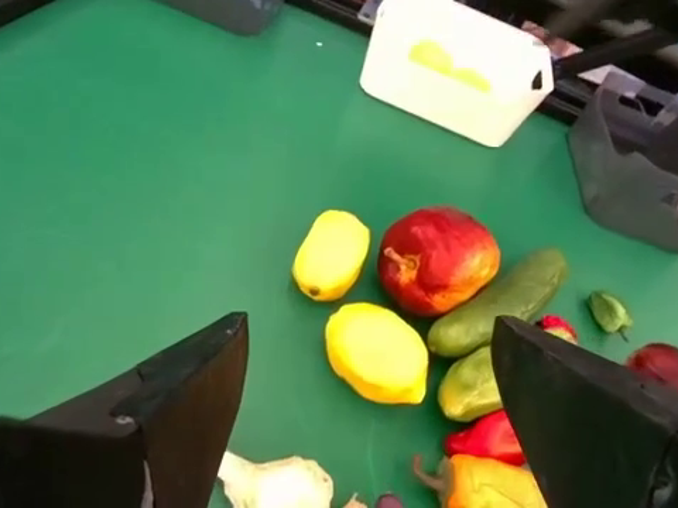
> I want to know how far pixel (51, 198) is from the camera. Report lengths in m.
0.306 m
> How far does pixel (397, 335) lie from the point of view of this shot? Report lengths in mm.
270 mm
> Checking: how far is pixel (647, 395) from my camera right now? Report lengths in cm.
6.9 cm
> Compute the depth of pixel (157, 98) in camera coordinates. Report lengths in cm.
40.4 cm
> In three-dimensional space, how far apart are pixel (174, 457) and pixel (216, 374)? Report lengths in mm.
17 mm
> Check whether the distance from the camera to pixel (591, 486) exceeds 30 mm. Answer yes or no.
yes
